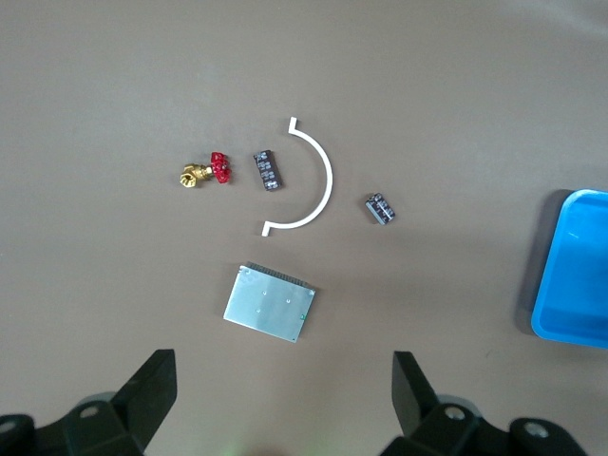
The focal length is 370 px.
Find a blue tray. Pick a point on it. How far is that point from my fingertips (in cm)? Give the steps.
Where the fingertips would meet: pixel (283, 371), depth ≈ 16.4 cm
Blue tray: pixel (571, 309), depth ≈ 65.7 cm
Ahead = object depth − fingertip depth = 65.7 − 16.4 = 49.3 cm
Right of the fingertips ≈ 48.6 cm
Down from the fingertips ≈ 7.7 cm
Distance = √(ahead² + right² + down²) = √(49.3² + 48.6² + 7.7²) = 69.7 cm
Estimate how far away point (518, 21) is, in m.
0.583
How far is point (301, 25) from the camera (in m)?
0.581
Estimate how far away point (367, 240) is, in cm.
63.6
